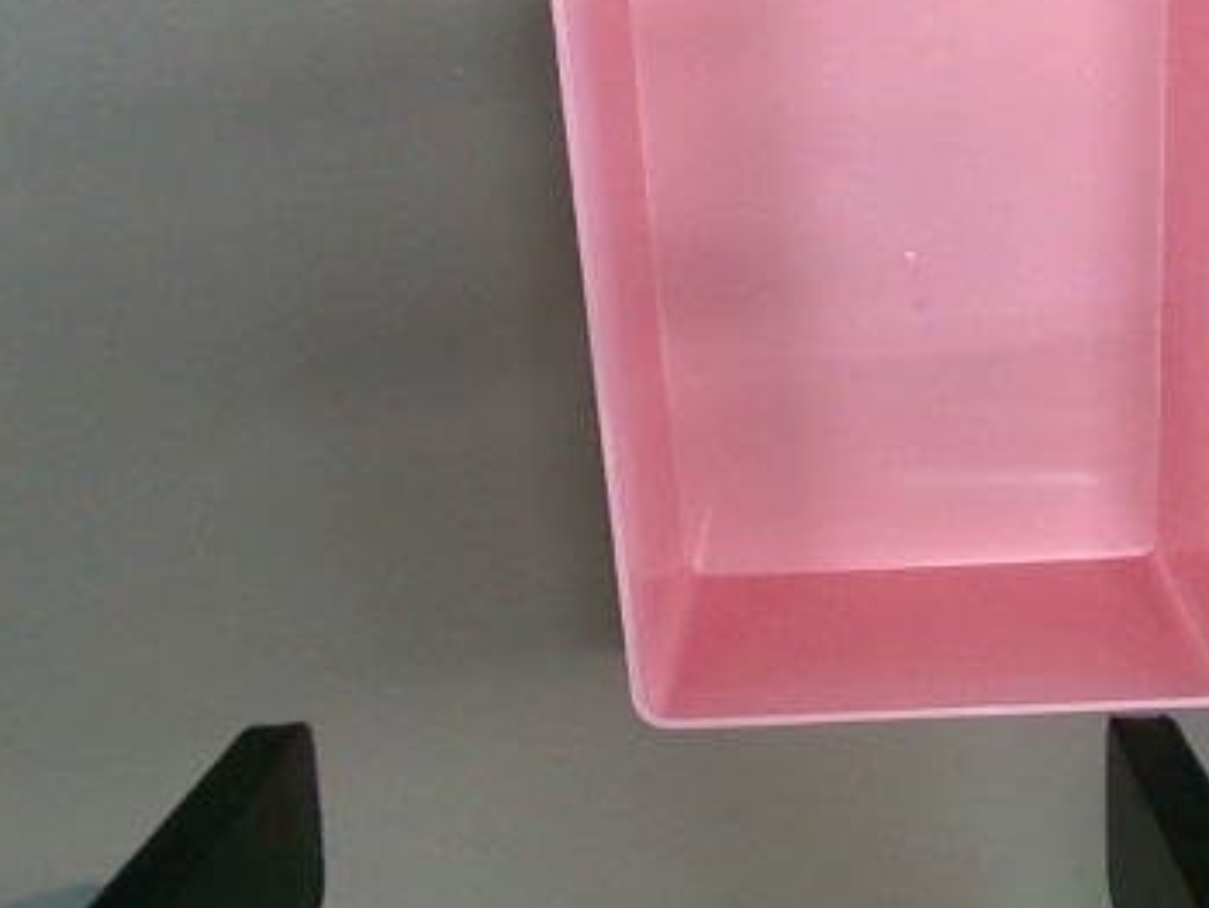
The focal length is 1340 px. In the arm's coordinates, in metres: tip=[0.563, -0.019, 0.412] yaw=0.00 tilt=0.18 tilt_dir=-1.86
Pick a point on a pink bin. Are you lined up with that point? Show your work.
Pink bin: at (920, 146)
Spot straight below the gripper: (815, 121)
Gap right in the picture ≈ 0.043 m
Gap up in the picture ≈ -0.011 m
Picture right, in the arm's axes = (cos(yaw), sin(yaw)) = (cos(0.00), sin(0.00)) = (1.000, 0.000)
Picture up, in the arm's axes = (-sin(yaw), cos(yaw)) = (0.000, 1.000)
Move = gap right × picture right + gap up × picture up = 0.043 × (1.000, 0.000) + (-0.011) × (0.000, 1.000) = (0.043, -0.011) m
New position = tip + move = (0.563, -0.019) + (0.043, -0.011) = (0.606, -0.030) m
Distance to move = √(0.043² + (-0.011)²) = 0.044 m
Lined up (within 0.02 m)? 0.044 ≥ 0.02, so no
